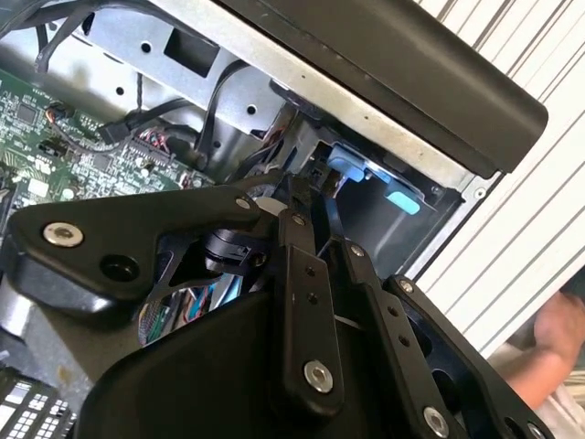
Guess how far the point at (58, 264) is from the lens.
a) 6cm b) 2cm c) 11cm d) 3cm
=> a)
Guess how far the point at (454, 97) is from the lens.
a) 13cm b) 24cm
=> a)
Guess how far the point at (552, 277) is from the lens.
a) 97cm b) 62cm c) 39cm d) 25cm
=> c)
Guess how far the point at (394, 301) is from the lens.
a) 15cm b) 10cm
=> b)
